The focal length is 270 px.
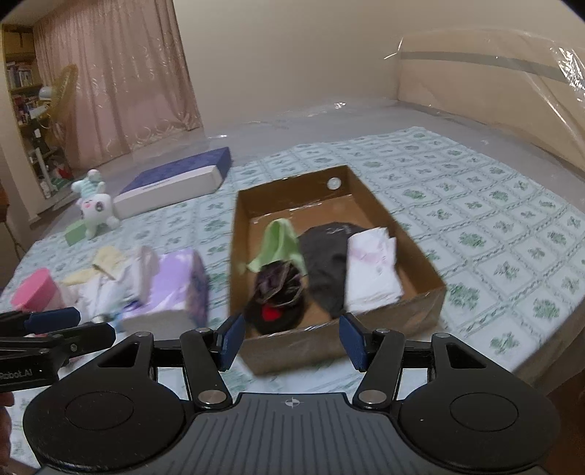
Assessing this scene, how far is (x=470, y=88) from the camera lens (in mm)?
905

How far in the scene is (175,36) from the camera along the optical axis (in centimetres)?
147.8

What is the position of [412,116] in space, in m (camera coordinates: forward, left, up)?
(1.091, -0.574, 0.645)

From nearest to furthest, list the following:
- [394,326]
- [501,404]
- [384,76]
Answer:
[501,404], [394,326], [384,76]

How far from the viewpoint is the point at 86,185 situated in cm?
62.2

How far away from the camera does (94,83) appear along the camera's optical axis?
152.3cm

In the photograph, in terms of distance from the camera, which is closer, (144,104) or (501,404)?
(501,404)

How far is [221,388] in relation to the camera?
66mm

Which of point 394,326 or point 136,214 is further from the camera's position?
point 136,214

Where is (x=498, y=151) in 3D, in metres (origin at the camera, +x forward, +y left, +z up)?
(0.655, -0.670, 0.326)

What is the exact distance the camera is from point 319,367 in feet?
0.88

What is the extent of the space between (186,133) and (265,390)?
2.02m

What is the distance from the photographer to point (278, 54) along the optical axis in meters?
1.23

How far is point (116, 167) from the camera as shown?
59.95 inches

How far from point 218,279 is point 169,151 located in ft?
4.10

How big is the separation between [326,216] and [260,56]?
4.161ft

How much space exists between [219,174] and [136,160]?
1.17 meters
